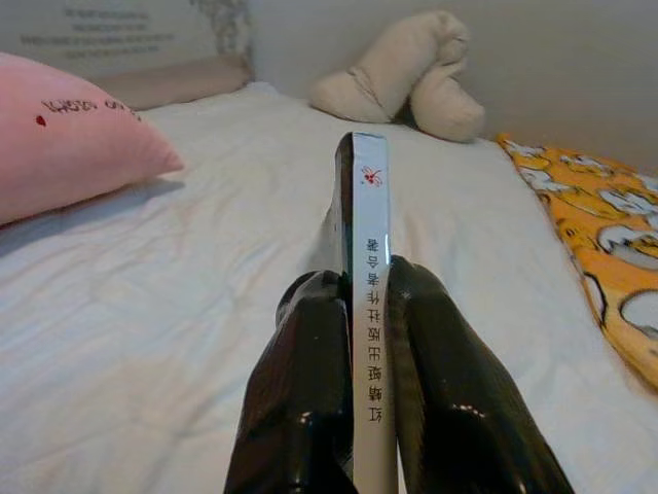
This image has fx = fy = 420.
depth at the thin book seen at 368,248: 9.4 cm.
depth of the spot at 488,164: 96.2 cm.
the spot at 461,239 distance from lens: 57.4 cm.
